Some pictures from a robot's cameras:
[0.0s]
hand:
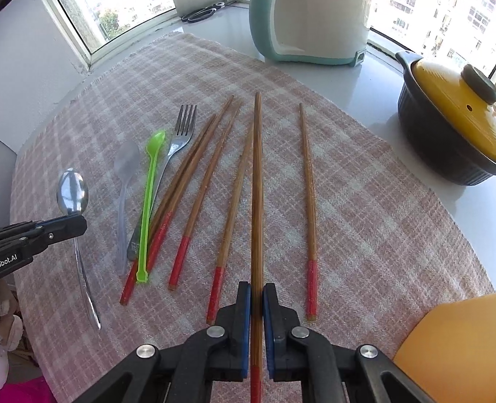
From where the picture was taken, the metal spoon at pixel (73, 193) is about 16 cm away.
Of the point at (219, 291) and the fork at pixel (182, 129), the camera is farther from the fork at pixel (182, 129).
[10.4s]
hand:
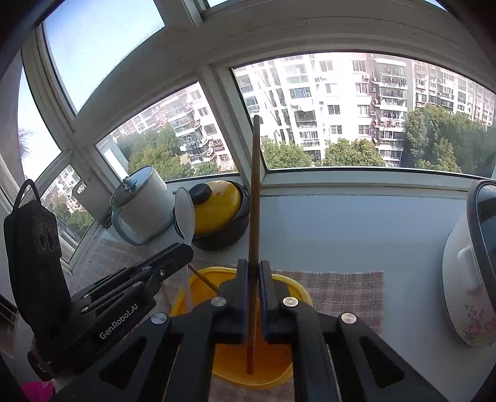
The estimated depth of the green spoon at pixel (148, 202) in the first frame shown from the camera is 20 cm.
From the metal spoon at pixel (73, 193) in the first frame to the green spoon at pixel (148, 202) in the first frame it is 8 cm.
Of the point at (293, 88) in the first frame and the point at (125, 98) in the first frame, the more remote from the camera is the point at (125, 98) in the first frame.
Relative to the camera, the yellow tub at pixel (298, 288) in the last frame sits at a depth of 17 cm.
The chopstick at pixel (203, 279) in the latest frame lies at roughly 20 cm from the camera.
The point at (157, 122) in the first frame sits 26 cm from the camera.
